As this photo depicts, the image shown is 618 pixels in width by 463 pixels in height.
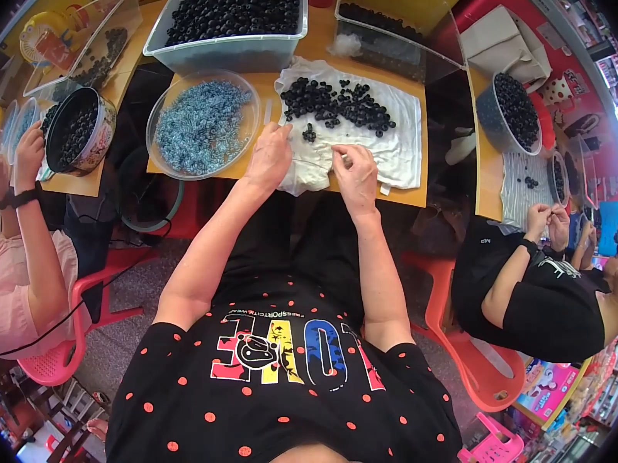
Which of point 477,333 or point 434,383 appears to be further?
point 477,333

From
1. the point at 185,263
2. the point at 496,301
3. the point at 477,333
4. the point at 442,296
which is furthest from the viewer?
the point at 442,296

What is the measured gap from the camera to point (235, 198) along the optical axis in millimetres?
343

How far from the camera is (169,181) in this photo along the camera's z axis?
24.45 inches

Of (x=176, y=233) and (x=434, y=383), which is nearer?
(x=434, y=383)

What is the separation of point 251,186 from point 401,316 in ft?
1.111

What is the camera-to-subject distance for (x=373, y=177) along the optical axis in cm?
38.2

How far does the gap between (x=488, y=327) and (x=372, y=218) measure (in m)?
0.438

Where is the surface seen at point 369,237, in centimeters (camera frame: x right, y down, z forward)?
(10.1, 1.0, 39.2)

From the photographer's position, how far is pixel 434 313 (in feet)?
2.336

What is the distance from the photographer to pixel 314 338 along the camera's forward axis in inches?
10.80

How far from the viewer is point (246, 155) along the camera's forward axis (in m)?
0.382

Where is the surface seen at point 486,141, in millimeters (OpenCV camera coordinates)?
(452, -227, 450)

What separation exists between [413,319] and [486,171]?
836 millimetres

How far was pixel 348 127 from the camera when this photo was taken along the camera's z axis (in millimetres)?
443

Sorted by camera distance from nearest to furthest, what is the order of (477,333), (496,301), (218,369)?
(218,369), (496,301), (477,333)

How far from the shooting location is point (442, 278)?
2.427ft

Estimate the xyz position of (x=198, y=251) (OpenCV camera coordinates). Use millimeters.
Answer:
(-160, 29, 320)

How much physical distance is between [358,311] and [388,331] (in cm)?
11.1

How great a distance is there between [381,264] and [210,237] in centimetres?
27.8

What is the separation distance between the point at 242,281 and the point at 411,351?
31.9 cm

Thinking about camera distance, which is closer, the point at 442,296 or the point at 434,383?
the point at 434,383

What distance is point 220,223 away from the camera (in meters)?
0.333
